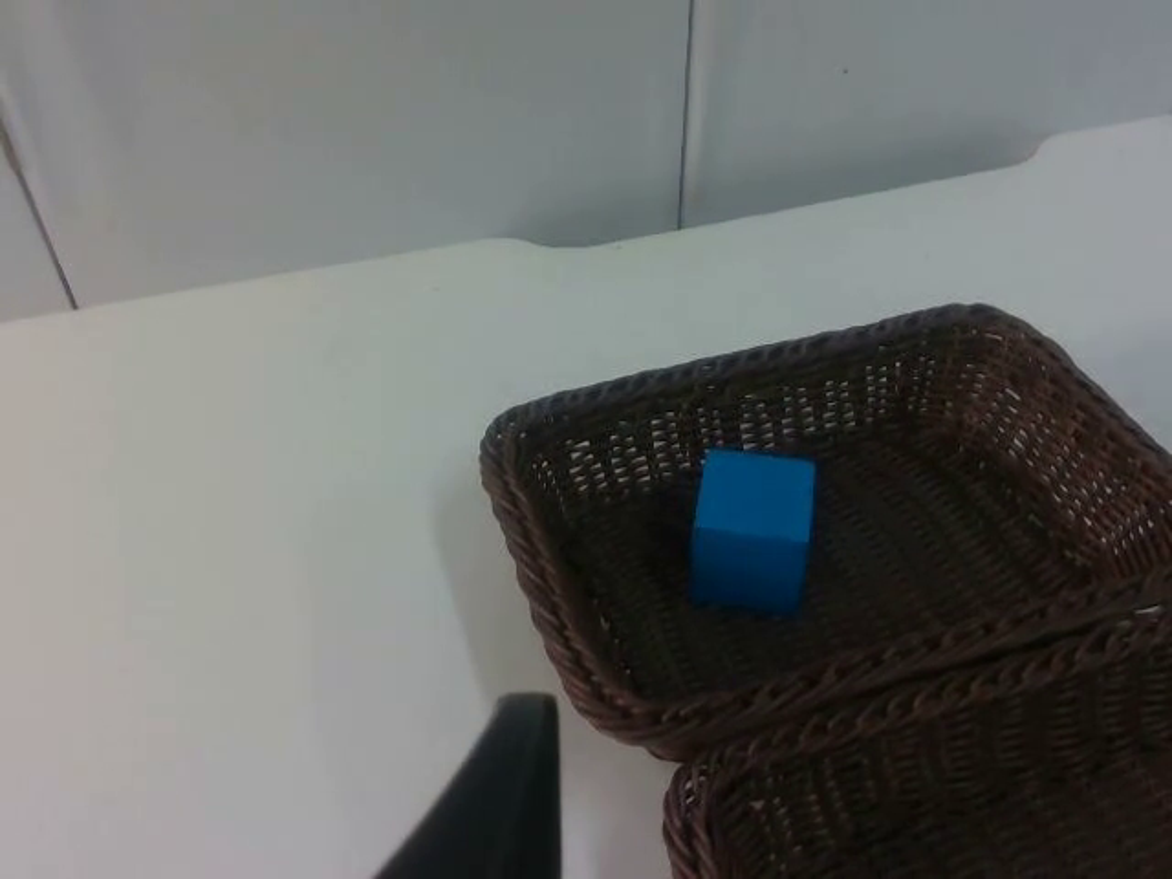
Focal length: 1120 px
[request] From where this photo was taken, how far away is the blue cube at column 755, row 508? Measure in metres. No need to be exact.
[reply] 0.48 m
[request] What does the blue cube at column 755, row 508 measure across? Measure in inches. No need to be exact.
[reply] 2 in
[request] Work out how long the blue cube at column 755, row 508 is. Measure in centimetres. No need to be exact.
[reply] 7 cm
